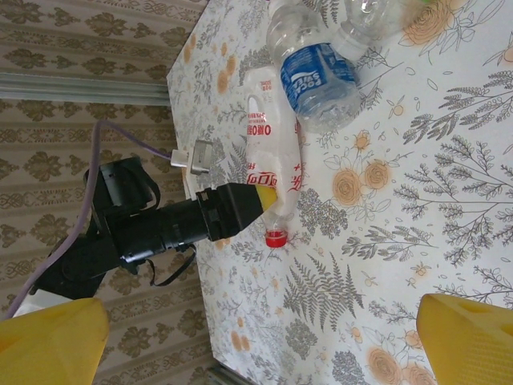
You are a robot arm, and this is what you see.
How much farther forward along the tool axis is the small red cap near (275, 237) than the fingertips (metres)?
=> Around 0.301 metres forward.
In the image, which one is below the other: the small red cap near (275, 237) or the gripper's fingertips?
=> In the image, the gripper's fingertips are below the small red cap near (275, 237).
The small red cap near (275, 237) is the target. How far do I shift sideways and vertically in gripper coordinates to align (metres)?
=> Go 0.024 metres to the right and 0.170 metres down.
